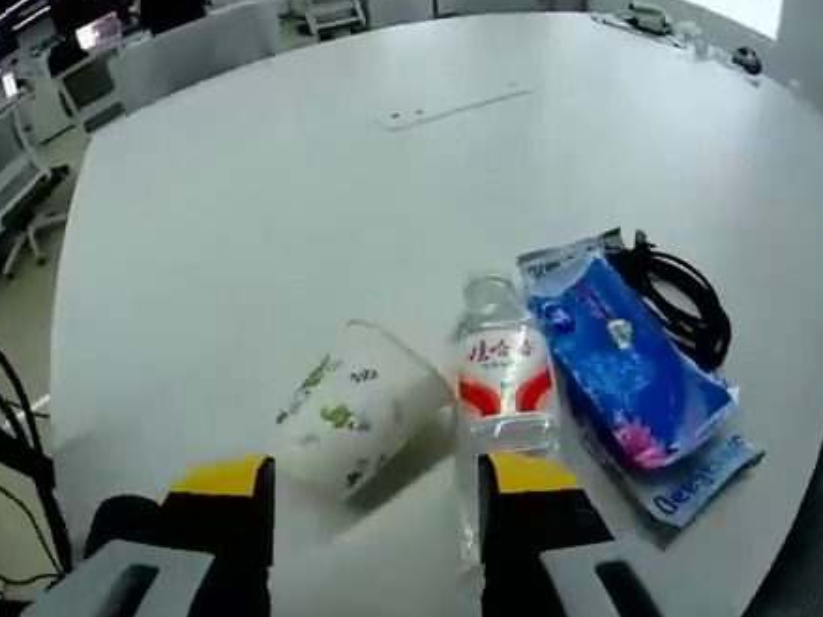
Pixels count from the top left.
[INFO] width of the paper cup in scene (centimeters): 5.5
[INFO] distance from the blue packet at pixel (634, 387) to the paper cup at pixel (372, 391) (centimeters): 14.6
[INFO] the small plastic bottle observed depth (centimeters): 16.3
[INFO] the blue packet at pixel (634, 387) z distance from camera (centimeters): 18.1
